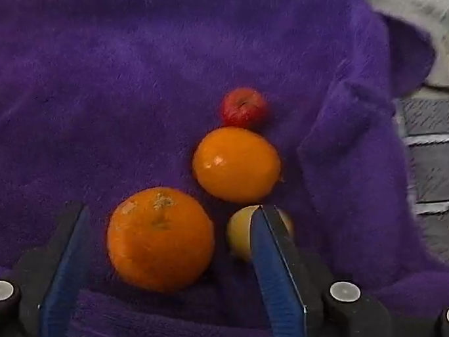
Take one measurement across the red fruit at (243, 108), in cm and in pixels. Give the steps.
Physical size ≈ 2.3 cm
Edges: (220, 108), (268, 108)
Size in pixels = 268 − 220 = 48 px
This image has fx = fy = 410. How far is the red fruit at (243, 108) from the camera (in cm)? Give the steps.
Depth = focal length × physical size ÷ size in pixels = 410 × 2.3 ÷ 48 = 19.6 cm
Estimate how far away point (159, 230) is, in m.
0.139
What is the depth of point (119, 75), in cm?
23.9
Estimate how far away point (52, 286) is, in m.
0.077
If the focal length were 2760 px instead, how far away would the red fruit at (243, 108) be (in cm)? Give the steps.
Depth = focal length × physical size ÷ size in pixels = 2760 × 2.3 ÷ 48 = 132.2 cm
